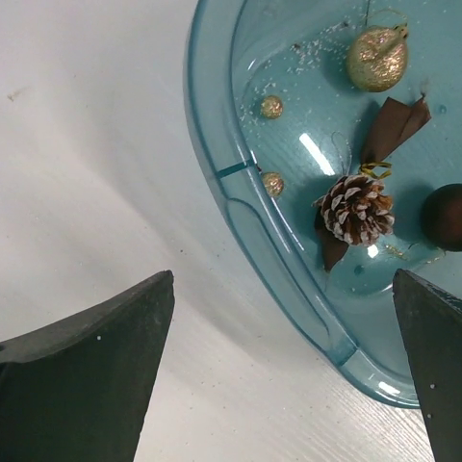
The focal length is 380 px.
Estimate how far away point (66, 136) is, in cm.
19.7
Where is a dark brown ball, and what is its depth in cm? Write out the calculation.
Location: (456, 217)
Edge pixels: (456, 184), (456, 251)
Apparent span = 251 - 184 = 67 px
Actual span ≈ 4.6 cm
Distance from the camera = focal length * actual span / apparent span = 380 * 4.6 / 67 = 26.1 cm
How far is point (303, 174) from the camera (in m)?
0.24
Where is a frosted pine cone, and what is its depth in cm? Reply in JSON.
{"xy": [357, 208], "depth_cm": 21.7}
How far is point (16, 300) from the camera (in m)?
0.20
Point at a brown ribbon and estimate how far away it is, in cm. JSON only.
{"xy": [397, 125], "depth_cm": 24.7}
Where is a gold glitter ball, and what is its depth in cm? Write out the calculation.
Location: (377, 58)
Edge pixels: (345, 60), (406, 57)
Apparent span = sqrt((406 - 345)^2 + (60 - 57)^2) = 61 px
Actual span ≈ 3.7 cm
Distance from the camera = focal length * actual span / apparent span = 380 * 3.7 / 61 = 23.0 cm
